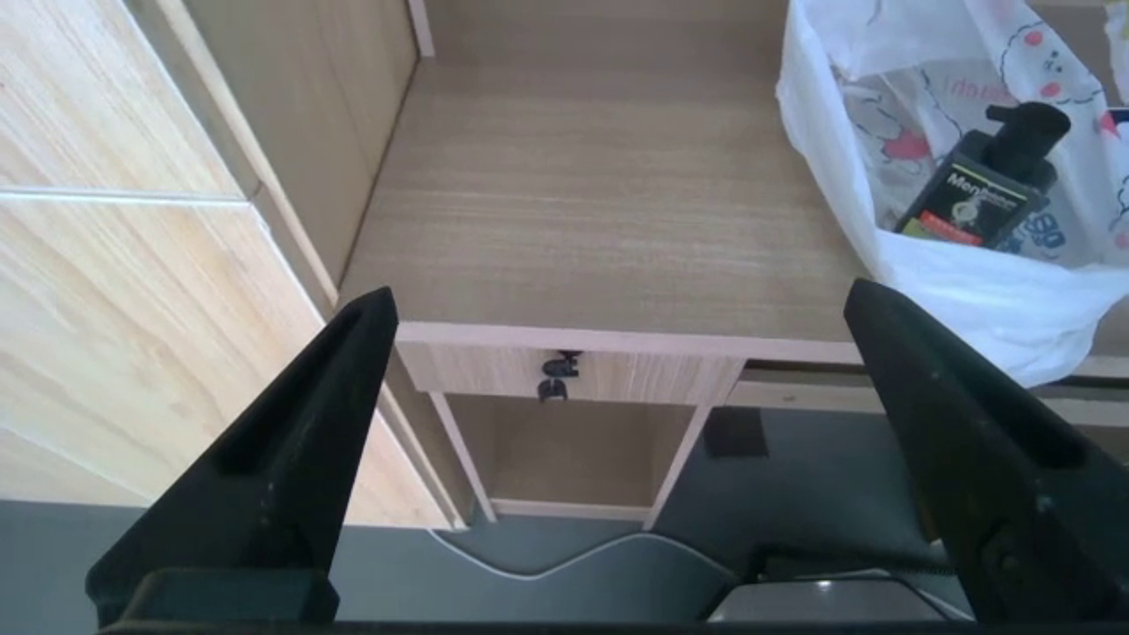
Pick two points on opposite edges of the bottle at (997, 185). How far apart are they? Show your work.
Actual span ≈ 6.4 cm
Edge pixels: (950, 151), (1033, 211)
Span in pixels = √((1033 - 950)² + (211 - 151)²) = 102 px
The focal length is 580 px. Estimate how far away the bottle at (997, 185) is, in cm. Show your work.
Distance from the camera = focal length · actual span / span in pixels = 580 · 6.4 / 102 = 36.4 cm
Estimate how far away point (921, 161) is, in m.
0.51
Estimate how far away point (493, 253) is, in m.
0.45
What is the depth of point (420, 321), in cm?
41.5
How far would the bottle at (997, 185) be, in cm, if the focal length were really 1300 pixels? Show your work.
Distance from the camera = focal length · actual span / span in pixels = 1300 · 6.4 / 102 = 81.6 cm
